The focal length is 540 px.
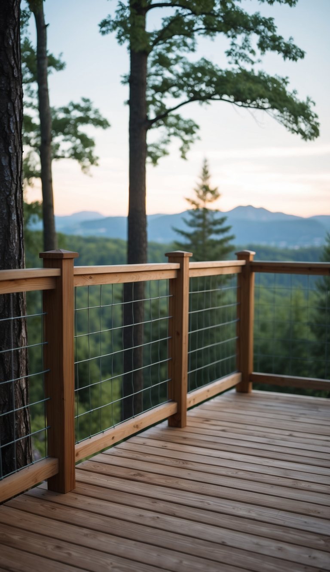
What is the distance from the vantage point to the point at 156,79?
32.7 feet

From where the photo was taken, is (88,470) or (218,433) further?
(218,433)

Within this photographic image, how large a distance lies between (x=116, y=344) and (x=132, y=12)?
24.1 m

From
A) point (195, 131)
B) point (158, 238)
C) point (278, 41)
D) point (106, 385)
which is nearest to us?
point (278, 41)

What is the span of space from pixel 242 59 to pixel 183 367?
22.6 ft

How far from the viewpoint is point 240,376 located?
4742 millimetres

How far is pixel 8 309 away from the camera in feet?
9.61

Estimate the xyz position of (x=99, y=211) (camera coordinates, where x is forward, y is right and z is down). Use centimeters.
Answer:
(3588, -433, -491)

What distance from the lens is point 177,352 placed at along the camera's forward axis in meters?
3.68

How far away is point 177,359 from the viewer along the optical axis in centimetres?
368

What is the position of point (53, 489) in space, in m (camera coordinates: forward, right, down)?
(2.67, -0.55, 1.00)

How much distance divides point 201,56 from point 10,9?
699 centimetres

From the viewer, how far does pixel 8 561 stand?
202 centimetres

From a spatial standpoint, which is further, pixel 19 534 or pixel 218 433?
pixel 218 433

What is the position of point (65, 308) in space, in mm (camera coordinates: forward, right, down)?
(2543, -468, 107)

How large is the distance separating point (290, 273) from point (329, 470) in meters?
1.87

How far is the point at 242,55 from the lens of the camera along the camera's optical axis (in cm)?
891

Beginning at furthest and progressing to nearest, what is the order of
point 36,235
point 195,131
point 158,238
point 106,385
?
point 158,238 → point 106,385 → point 36,235 → point 195,131

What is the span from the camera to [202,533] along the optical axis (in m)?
2.25

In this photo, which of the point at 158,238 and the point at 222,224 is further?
the point at 158,238

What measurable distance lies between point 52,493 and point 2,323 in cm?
92

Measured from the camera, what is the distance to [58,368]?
257 centimetres

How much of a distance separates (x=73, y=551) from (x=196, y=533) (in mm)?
508
